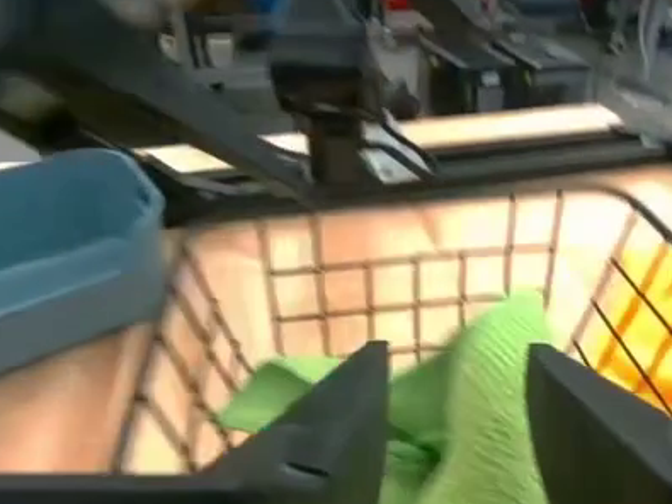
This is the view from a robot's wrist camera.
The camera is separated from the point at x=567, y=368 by 8.6 cm.
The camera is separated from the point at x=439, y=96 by 220.5 cm.
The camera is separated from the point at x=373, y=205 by 50.4 cm.
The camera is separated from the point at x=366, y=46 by 44.2 cm.
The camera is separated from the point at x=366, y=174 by 50.8 cm.
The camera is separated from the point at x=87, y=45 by 15.9 cm.
